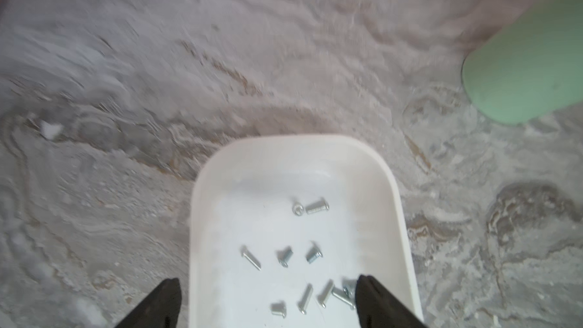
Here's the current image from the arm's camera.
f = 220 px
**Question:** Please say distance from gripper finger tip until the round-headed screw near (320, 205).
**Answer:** 13.9 centimeters

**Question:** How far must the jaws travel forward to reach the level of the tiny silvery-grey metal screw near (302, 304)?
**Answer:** 6.3 centimeters

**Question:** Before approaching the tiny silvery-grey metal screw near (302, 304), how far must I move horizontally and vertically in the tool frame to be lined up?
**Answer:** 3.2 centimeters to the right; 11.6 centimeters down

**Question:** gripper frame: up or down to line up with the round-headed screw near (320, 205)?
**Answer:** down

